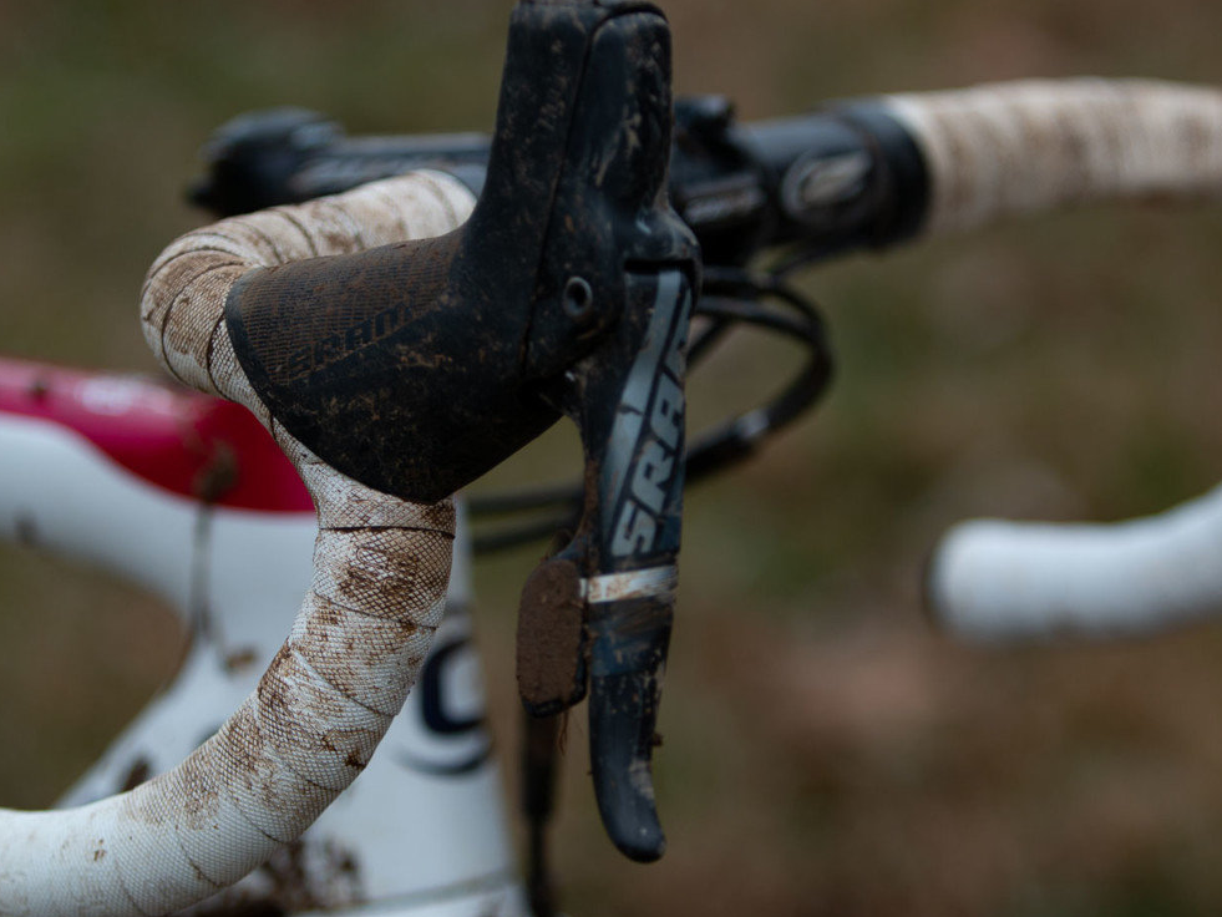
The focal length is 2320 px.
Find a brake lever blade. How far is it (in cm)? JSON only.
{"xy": [634, 543], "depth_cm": 52.5}
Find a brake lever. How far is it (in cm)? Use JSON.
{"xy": [525, 350], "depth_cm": 52.8}
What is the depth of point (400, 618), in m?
0.545
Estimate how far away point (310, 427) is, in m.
0.552
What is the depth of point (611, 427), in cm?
52.8
